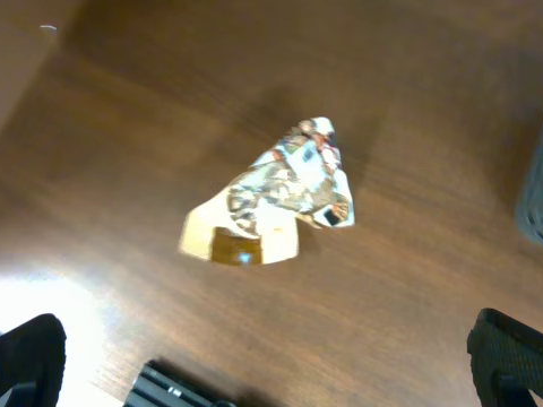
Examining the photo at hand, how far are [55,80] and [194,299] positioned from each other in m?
0.383

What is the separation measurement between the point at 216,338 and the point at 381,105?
0.377m

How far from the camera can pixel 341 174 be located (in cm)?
44.9

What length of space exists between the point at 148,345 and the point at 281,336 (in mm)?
168

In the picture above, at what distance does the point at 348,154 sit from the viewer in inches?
19.34

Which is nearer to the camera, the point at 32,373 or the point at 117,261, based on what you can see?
the point at 32,373

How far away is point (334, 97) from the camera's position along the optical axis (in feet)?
1.667

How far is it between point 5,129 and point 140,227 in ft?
0.849

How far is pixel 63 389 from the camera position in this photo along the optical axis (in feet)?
1.524

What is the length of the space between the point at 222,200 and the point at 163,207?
4.54 inches

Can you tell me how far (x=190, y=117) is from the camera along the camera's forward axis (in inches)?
20.54

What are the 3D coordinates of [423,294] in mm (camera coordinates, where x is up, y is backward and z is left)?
(-113, -449, -190)

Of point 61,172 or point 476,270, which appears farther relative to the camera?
point 61,172

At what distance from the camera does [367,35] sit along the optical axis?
1.710 feet

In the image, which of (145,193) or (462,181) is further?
(145,193)

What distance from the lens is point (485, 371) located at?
0.087 meters

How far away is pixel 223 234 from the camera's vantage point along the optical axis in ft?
1.433

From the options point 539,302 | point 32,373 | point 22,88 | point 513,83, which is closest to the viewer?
point 32,373

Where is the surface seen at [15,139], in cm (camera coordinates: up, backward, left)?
(9.2, -53.8, 36.9)

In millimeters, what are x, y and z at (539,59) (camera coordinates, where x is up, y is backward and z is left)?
(200, -492, -370)

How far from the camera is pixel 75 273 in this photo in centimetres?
49.3

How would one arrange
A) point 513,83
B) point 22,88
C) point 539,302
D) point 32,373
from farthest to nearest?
point 22,88 → point 513,83 → point 539,302 → point 32,373

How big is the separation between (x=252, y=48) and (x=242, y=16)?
55mm
